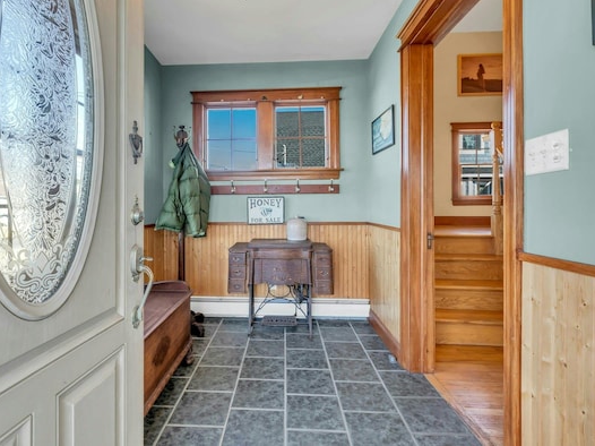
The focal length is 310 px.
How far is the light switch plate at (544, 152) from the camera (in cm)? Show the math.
Edge pixels: (568, 129), (525, 175)
Physical size ≈ 20.9 cm
Size in the image = √((568 - 525)² + (175 - 129)²) = 63 px
Distance from the camera = focal length · physical size / size in the image = 310 · 20.9 / 63 = 102.8 cm
